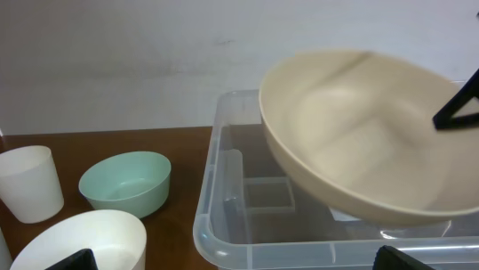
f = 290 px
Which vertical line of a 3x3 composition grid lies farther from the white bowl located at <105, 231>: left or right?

right

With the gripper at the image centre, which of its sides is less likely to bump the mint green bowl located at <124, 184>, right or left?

right

